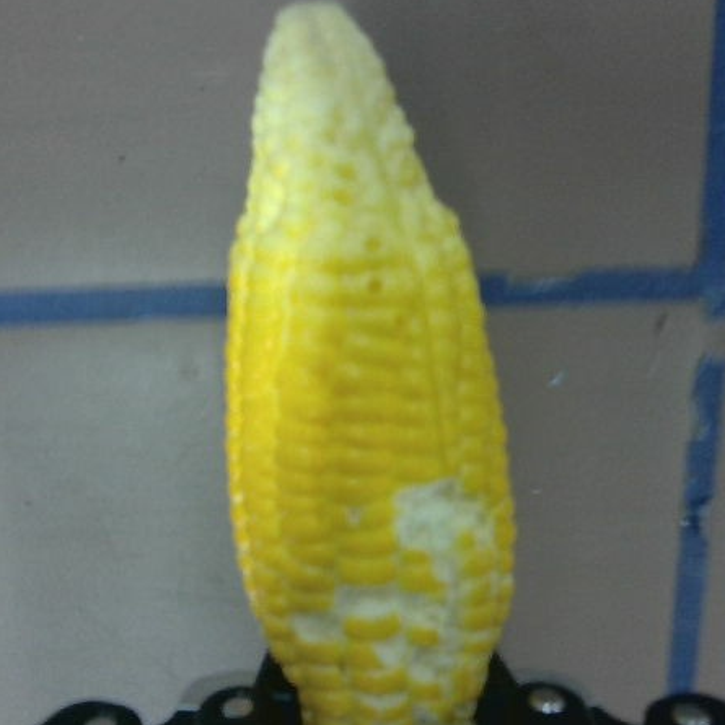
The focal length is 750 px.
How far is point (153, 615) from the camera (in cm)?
24.3
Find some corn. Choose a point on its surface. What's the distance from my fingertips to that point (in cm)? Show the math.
Where the fingertips would meet: at (370, 641), depth ≈ 16.0 cm
Corn: at (370, 489), depth ≈ 11.5 cm
Forward = object depth - fingertip depth = 11.5 - 16.0 = -4.5 cm
Right of the fingertips ≈ -0.3 cm
Down from the fingertips ≈ -4.0 cm
Total distance = √(forward² + right² + down²) = √((-4.5)² + (-0.3)² + (-4.0)²) = 6.0 cm
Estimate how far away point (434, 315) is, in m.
0.121
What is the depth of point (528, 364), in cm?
23.1
